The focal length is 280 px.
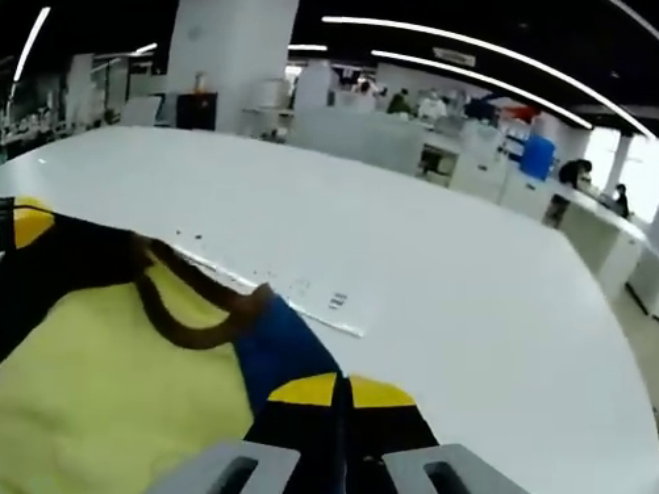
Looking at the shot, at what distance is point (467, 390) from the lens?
0.639ft

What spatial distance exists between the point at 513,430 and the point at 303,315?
219mm

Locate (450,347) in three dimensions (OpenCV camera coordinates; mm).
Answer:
(115, 96, 238)

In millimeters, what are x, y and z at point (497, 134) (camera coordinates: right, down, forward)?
(1176, -788, 1592)

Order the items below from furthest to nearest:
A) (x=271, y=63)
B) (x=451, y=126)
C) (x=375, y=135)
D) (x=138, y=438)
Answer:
(x=451, y=126), (x=271, y=63), (x=375, y=135), (x=138, y=438)

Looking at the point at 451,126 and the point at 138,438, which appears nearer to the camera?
the point at 138,438

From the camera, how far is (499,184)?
168.7cm

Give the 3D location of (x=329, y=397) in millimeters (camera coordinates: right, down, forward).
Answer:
(0, 51, 86)

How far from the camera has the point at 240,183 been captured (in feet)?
1.689

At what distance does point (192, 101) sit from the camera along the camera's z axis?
211.4 centimetres

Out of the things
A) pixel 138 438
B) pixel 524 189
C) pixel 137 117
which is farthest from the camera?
pixel 524 189

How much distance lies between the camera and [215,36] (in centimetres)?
219.5

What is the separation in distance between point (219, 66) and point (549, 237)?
3094 mm

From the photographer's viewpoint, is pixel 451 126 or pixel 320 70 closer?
pixel 320 70

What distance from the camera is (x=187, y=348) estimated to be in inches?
7.10

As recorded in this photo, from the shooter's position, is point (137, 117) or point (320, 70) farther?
point (320, 70)

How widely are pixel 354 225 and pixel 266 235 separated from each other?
139 mm

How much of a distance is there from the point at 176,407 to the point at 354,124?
88.5cm

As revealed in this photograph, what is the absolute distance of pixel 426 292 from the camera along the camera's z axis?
309mm

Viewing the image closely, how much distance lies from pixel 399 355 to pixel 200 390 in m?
0.163

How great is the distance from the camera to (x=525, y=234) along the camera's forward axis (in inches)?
20.76

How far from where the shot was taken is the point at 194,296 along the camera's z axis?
208 mm

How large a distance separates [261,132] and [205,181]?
8.011 ft
